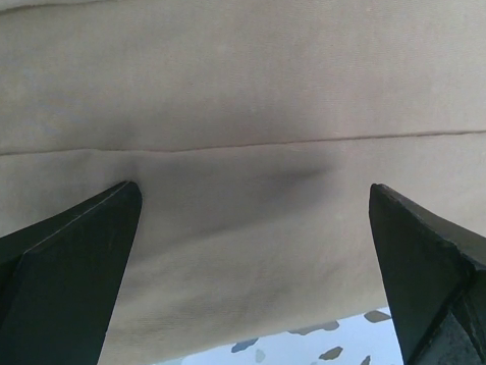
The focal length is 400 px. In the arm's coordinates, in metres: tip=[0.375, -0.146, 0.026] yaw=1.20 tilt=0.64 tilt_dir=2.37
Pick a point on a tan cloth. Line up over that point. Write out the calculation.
Tan cloth: pixel (255, 97)
Where the gripper would land: (243, 176)
Error right in the picture ≈ 0.005 m
Error up in the picture ≈ 0.033 m
Picture right, in the arm's axes = (cos(yaw), sin(yaw)) = (cos(1.20), sin(1.20)) = (0.362, 0.932)
Picture up, in the arm's axes = (-sin(yaw), cos(yaw)) = (-0.932, 0.362)
Move = error right × picture right + error up × picture up = 0.005 × (0.362, 0.932) + 0.033 × (-0.932, 0.362) = (-0.029, 0.017) m
Target = tip + move = (0.375, -0.146) + (-0.029, 0.017) = (0.346, -0.129) m
Length of the move = √((-0.029)² + 0.017²) = 0.034 m
Already lined up (within 0.02 m)? 0.034 ≥ 0.02, so no
